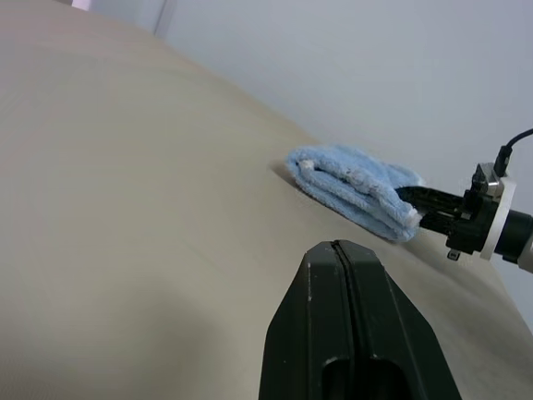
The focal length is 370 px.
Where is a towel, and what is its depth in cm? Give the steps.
Pixel: (350, 189)
Edge pixels: (286, 158), (417, 212)
Size in the image = √((417 - 286)² + (212 - 158)²) = 142 px
True size ≈ 14.9 cm
Distance from the camera = focal length · true size / size in the image = 370 · 14.9 / 142 = 38.8 cm
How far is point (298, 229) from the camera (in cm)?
30.7
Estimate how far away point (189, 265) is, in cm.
19.8
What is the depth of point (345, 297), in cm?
6.8
